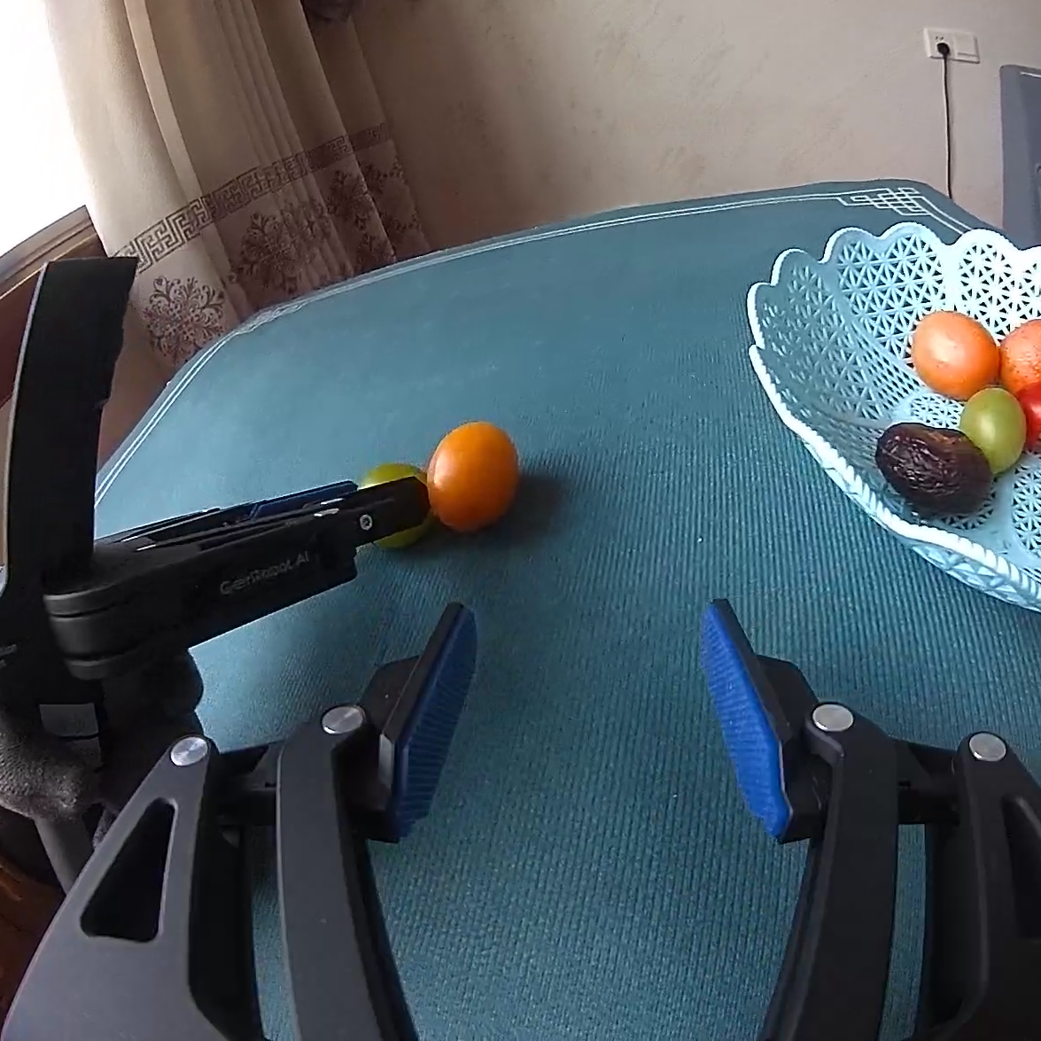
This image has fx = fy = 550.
Q1. Would a ruler show the orange seen at (471, 475) as wider than 2 centimeters?
A1. Yes.

Q2. Depth to the orange seen at (471, 475), please. (in centimetres) Round it. Number only.
A2. 20

Q3. The green fruit seen at (993, 419) vs the basket, which is nearer the lens?
A3. green fruit

